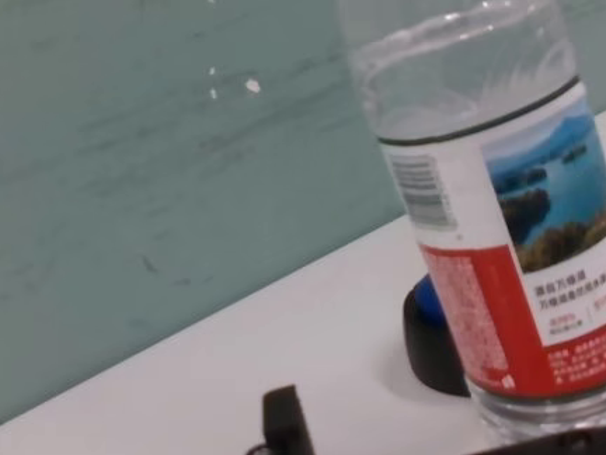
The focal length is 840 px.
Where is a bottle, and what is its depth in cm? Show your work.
Position in the image: (472, 93)
Endpoints: (392, 172), (589, 111)
Apparent size = sqrt((589 - 392)**2 + (172 - 111)**2) = 206 px
Real size ~ 5.9 cm
Depth = focal length * real size / apparent size = 840 * 5.9 / 206 = 24.1 cm
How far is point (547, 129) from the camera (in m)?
0.237
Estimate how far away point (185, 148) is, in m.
0.519
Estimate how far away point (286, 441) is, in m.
0.183
